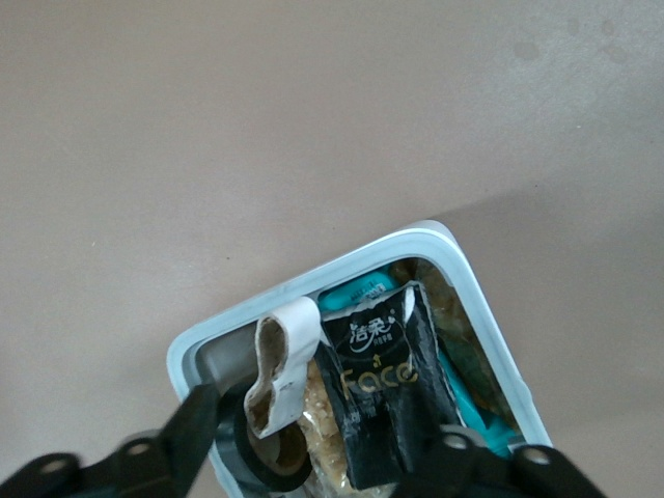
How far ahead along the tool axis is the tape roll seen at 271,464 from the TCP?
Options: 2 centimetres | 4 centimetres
2 centimetres
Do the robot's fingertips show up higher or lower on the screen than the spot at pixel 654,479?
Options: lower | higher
higher
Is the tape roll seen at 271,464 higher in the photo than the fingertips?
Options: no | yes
no
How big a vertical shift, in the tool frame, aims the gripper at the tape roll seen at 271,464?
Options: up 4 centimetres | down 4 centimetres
down 4 centimetres
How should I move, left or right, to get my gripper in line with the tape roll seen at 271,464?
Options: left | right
left
